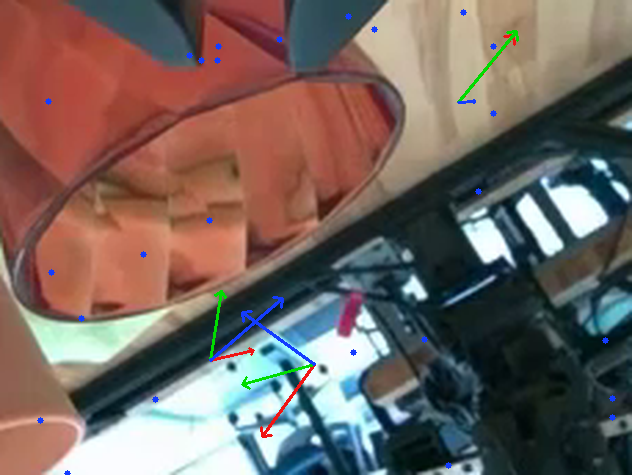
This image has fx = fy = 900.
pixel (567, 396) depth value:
55.6 cm
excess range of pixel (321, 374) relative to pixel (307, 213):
448.2 cm
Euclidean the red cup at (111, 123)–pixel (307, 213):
7.8 cm
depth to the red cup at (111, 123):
15.3 cm
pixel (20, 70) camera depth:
16.7 cm
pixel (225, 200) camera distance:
22.4 cm
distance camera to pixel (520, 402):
56.1 cm
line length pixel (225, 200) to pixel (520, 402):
38.4 cm
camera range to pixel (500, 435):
55.7 cm
